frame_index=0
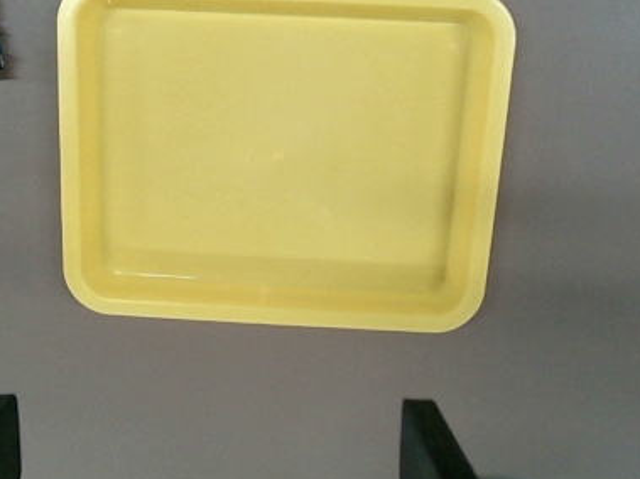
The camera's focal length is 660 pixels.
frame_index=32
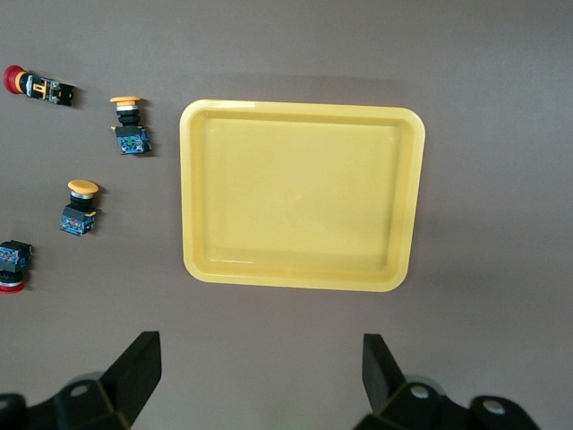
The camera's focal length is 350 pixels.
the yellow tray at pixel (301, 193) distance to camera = 20 in
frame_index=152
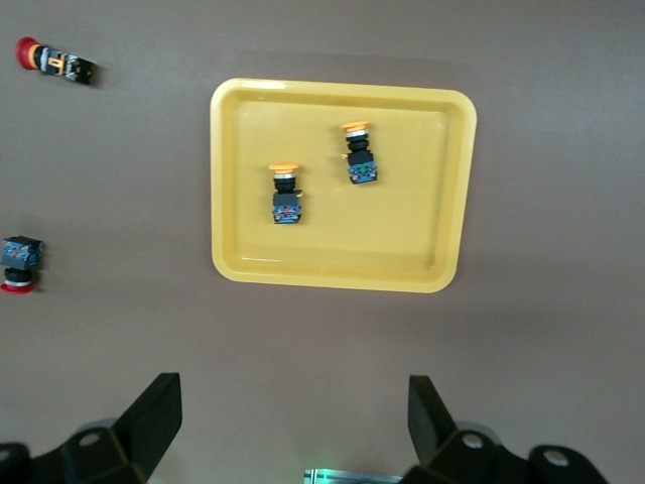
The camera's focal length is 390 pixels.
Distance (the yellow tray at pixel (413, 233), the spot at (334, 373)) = 10 in
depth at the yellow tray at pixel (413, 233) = 22 in
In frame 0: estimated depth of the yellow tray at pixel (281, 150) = 20 in
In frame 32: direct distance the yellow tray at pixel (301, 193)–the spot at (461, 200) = 9 in
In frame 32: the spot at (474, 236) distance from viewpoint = 21 in
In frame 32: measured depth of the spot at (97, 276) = 22 in
